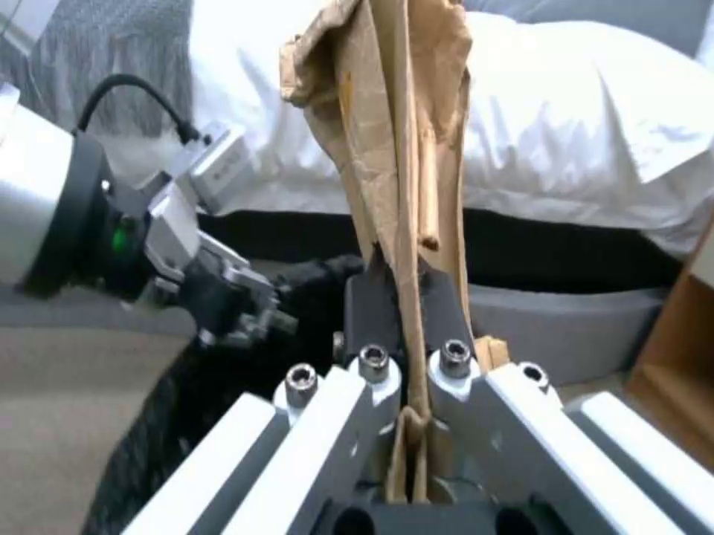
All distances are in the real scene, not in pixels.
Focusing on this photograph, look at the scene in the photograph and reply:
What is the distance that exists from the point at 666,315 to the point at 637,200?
30.5cm

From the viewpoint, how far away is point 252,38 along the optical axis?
48.6cm

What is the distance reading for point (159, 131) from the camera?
479 millimetres

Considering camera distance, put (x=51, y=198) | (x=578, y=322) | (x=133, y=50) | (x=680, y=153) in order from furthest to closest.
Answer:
(x=578, y=322), (x=680, y=153), (x=133, y=50), (x=51, y=198)

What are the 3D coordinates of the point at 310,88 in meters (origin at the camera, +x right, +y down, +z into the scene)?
(-0.018, -0.052, 0.139)

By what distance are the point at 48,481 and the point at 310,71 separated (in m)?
0.609

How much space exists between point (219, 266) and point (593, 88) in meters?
0.727

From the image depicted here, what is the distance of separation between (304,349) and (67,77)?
411mm

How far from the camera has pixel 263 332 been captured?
0.267 metres

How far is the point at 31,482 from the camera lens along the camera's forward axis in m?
0.492

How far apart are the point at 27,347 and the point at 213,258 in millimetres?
663

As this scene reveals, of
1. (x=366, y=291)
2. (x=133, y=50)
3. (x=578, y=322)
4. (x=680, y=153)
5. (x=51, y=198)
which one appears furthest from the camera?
(x=578, y=322)

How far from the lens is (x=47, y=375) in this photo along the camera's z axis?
0.613 metres

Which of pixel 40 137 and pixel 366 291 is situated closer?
pixel 366 291

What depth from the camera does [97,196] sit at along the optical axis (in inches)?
6.90

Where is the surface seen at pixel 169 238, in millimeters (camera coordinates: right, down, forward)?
(-103, -12, 199)

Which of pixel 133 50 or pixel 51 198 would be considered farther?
pixel 133 50

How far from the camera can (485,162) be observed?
62.9 centimetres

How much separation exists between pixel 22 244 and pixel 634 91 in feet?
2.785

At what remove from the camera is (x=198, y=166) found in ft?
0.696

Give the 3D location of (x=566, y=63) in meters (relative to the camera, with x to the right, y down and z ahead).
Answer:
(0.381, -0.280, 0.656)

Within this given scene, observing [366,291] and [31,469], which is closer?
[366,291]

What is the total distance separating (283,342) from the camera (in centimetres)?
27.9
